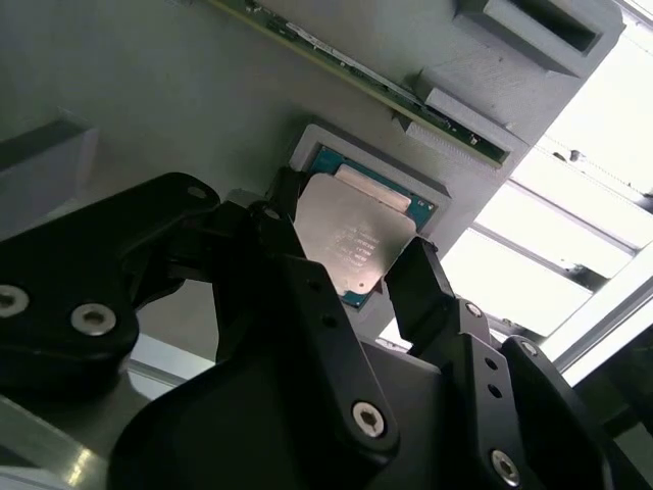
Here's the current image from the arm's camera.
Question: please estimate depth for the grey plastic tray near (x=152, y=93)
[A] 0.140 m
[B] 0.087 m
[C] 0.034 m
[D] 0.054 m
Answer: A

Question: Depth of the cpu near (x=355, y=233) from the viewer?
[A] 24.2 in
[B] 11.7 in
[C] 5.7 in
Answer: C

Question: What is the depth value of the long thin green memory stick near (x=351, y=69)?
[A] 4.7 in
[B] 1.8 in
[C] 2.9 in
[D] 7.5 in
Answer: A

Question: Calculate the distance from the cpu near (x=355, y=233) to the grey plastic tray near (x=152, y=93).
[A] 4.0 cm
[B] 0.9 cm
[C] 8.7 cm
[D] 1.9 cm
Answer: C

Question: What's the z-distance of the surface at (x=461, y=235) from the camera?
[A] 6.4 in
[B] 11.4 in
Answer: A

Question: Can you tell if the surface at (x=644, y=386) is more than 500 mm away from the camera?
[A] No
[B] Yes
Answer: B

